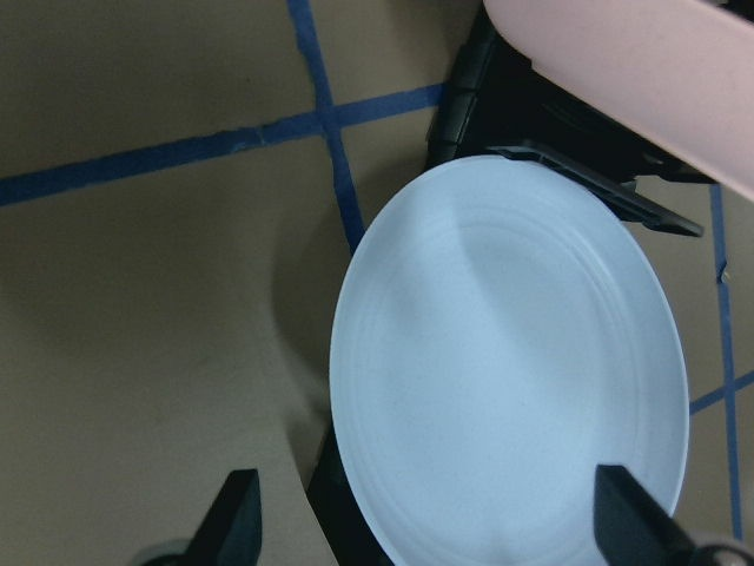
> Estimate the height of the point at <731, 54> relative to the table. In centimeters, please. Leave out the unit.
14.4
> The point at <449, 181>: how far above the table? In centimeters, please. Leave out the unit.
3.5
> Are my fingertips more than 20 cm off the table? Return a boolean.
false
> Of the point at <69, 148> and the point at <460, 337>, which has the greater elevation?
point at <460, 337>
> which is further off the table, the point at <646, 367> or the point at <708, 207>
point at <646, 367>
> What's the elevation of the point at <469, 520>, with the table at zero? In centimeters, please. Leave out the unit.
3.8
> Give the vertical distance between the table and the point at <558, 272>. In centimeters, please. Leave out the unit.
2.7
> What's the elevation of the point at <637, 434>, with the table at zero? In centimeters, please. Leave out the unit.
5.5
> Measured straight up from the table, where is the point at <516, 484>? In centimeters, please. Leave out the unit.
3.6
